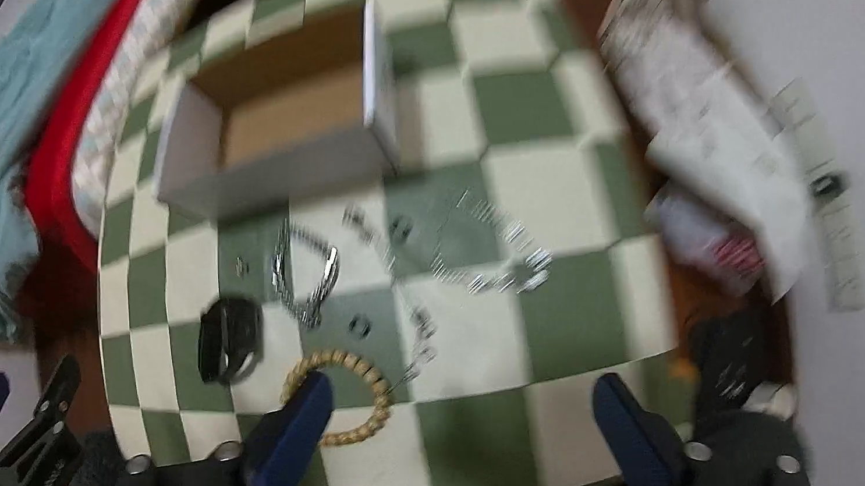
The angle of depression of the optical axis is 75°.
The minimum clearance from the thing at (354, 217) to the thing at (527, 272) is 0.7 inches.
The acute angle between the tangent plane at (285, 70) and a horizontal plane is 86°.
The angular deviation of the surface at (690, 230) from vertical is 30°.
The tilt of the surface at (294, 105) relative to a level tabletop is 1°.
